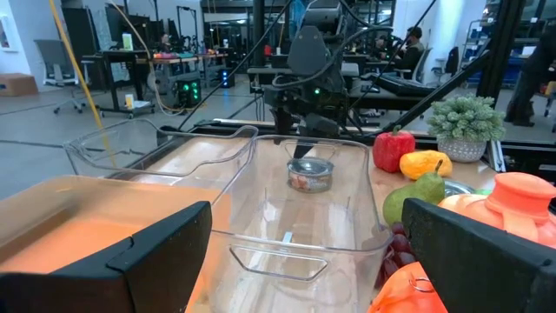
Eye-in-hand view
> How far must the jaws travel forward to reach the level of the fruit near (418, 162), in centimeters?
35.9 cm
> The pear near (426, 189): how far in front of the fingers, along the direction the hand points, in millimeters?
213 mm
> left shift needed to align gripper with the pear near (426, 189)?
nope
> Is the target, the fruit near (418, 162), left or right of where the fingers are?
right
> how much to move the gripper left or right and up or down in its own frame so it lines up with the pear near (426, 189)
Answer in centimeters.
right 16.7 cm, then down 9.6 cm
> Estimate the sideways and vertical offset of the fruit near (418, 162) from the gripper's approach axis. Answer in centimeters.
right 22.7 cm, then down 11.3 cm
